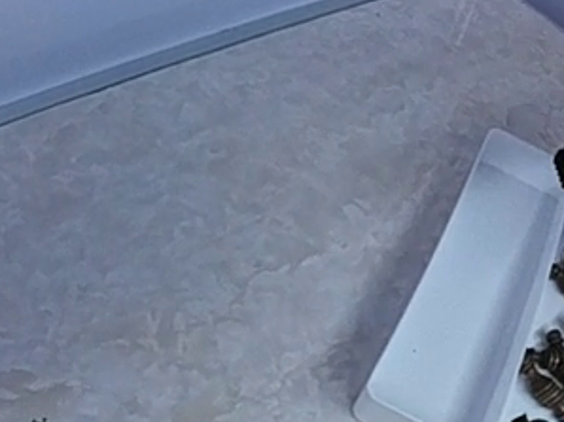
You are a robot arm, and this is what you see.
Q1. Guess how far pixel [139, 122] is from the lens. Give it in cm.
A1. Depth: 51.1 centimetres.

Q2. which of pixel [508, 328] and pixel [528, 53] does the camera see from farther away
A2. Pixel [528, 53], I'd say.

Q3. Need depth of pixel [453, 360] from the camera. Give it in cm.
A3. Maybe 42.3 centimetres.

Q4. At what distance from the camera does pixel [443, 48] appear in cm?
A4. The camera is 64.0 centimetres from pixel [443, 48].

